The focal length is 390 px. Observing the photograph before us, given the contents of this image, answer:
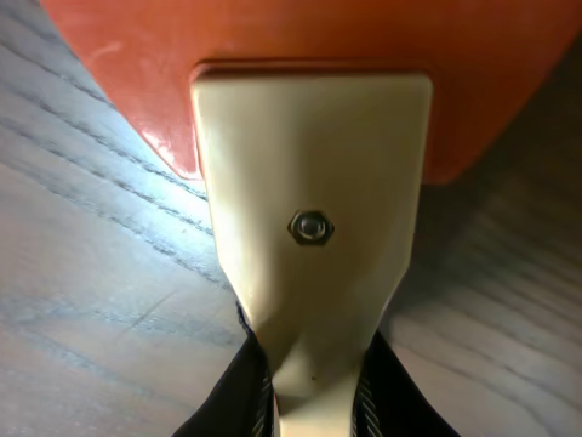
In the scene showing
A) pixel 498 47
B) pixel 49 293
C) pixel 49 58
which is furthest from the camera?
pixel 49 293

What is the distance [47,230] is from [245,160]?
6.7 cm

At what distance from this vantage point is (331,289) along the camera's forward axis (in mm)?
70

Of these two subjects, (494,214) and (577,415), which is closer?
(494,214)

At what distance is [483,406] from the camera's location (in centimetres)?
12.1

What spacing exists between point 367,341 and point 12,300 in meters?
0.104

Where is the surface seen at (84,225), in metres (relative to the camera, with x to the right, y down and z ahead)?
(-0.050, 0.002, 0.097)

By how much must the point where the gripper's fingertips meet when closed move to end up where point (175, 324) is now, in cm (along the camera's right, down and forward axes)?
(-3.7, -0.4, 2.0)

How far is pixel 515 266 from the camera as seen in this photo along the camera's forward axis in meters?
0.089

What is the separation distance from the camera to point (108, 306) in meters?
0.114

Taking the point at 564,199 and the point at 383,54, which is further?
the point at 564,199

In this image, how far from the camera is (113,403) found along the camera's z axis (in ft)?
0.473

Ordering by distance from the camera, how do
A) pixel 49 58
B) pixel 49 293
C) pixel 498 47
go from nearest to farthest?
pixel 498 47 < pixel 49 58 < pixel 49 293

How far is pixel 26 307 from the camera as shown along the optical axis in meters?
0.118

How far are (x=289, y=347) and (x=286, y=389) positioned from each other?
0.037 feet

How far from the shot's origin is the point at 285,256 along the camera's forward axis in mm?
68

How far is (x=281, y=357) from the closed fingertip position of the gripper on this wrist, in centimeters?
1.9

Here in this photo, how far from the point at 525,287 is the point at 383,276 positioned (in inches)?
1.86

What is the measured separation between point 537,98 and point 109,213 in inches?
3.66

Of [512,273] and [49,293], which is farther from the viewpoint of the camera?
[49,293]

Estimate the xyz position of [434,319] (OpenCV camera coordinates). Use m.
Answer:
(0.038, 0.027, 0.102)

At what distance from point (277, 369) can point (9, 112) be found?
75 mm

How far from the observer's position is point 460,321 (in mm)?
101

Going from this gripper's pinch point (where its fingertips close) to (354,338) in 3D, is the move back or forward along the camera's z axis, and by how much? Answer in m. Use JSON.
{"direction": "back", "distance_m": 0.020}

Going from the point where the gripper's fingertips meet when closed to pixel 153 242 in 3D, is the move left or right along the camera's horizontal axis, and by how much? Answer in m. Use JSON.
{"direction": "left", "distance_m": 0.038}

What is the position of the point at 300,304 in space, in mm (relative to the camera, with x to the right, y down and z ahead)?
(2, 16, 72)

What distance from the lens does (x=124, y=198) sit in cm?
9.1
